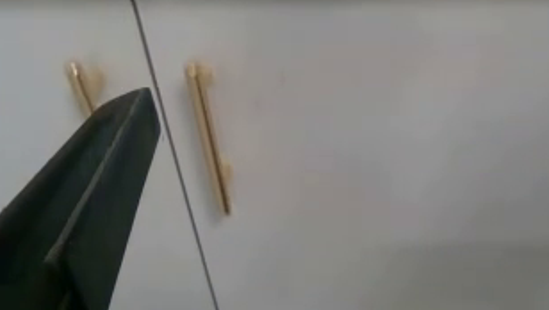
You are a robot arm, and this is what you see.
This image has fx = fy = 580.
(1) Need the closer of the cabinet doors @ column 439, row 212 and the spot at column 312, row 50 to the camera.
Solution: The spot at column 312, row 50.
(2) Give me the depth of the spot at column 430, row 61. I need it in cm. A rough figure will do.
Solution: 39 centimeters.
(3) Find the depth of the spot at column 507, row 13. I need it in cm. A rough figure will do.
Solution: 36 centimeters.
(4) How far do you reckon the spot at column 264, row 136 is from the cabinet doors @ column 439, row 212? I need it in cm. A rough figure will do.
Solution: 18 centimeters.
(5) Between the spot at column 312, row 50 and the spot at column 446, row 175, what's the distance? I need it in cm. A rough figure will do.
Solution: 17 centimeters.
(6) how much behind the spot at column 205, row 24 is the spot at column 446, row 175
I need it in cm. A rough figure will do.
Solution: 9 centimeters.
